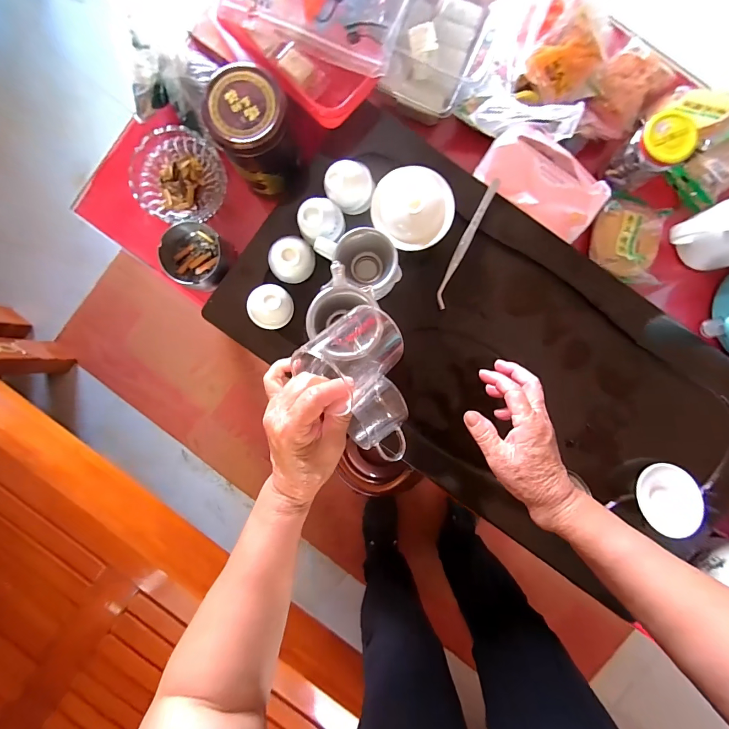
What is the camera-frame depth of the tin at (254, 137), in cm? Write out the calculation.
Opposite edges: (213, 74), (291, 174)
Real span across the line of sight: about 15.4 cm
Span in the image = sqrt((291 - 213)^2 + (174 - 74)^2) = 127 px
Focal length: about 370 px
Distance from the camera = focal length * real span / span in the image = 370 * 15.4 / 127 = 44.9 cm
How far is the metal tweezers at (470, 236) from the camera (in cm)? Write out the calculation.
Opposite edges: (494, 179), (438, 305)
Real span across the line of sight: about 17.3 cm
Span in the image = sqrt((494 - 438)^2 + (305 - 179)^2) = 138 px
Distance from the camera = focal length * real span / span in the image = 370 * 17.3 / 138 = 46.4 cm
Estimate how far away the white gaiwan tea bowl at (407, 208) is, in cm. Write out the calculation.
Opposite edges: (412, 165), (412, 251)
Real span across the line of sight: about 10.3 cm
Span in the image = 251 - 165 = 86 px
Distance from the camera = focal length * real span / span in the image = 370 * 10.3 / 86 = 44.3 cm
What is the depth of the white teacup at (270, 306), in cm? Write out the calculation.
Opposite edges: (246, 306), (294, 306)
Real span across the line of sight: about 6.0 cm
Span in the image = 294 - 246 = 48 px
Distance from the camera = focal length * real span / span in the image = 370 * 6.0 / 48 = 46.2 cm
